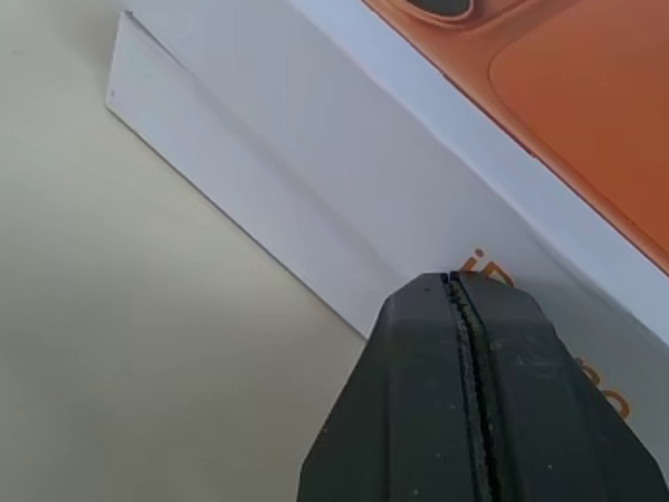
[request] Find the depth of the shallow white box at (233,170).
Options: 20.4 centimetres | 12.7 centimetres | 4.9 centimetres | 7.9 centimetres
[reply] 12.7 centimetres
[request] the depth at the surface at (569,306)?
Options: 4.8 centimetres | 17.3 centimetres | 2.5 centimetres | 9.1 centimetres
[reply] 9.1 centimetres
[request] In terms of depth, which comes first from the camera: the surface at (462,360) or the surface at (410,264)?
Options: the surface at (410,264) | the surface at (462,360)
[reply] the surface at (462,360)
